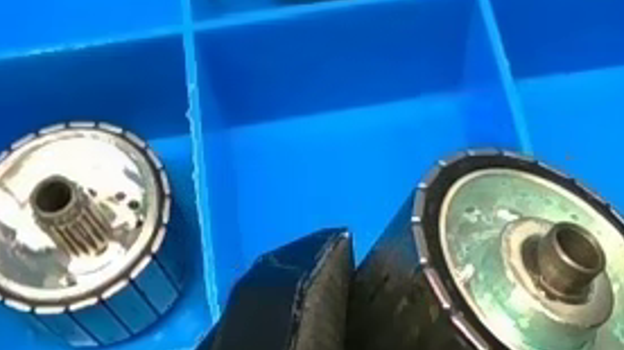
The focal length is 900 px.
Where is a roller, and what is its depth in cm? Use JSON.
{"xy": [71, 229], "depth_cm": 13.3}
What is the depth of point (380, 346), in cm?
9.6
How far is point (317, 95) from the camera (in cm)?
17.0
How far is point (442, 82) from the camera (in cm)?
17.4
